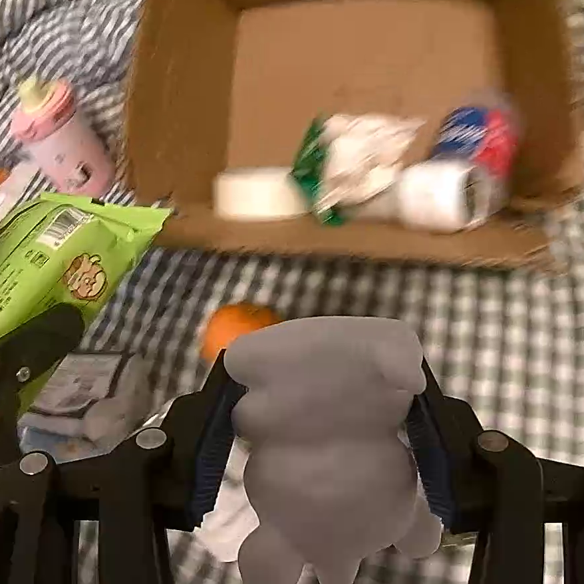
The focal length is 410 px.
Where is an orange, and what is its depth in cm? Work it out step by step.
Pixel: (231, 320)
Edges: (201, 343), (263, 306)
Size in the image = √((263 - 201)² + (343 - 306)²) = 72 px
Actual size ≈ 4.7 cm
Depth = focal length × actual size / size in the image = 410 × 4.7 / 72 = 26.8 cm
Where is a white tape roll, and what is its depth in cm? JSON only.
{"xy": [261, 191], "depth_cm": 28.5}
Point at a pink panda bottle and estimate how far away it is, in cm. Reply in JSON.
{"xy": [54, 134], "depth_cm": 36.0}
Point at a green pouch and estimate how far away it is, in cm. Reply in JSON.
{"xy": [84, 245], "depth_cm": 14.7}
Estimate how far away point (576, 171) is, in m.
0.185
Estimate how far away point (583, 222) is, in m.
0.283
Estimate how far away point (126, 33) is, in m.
0.366
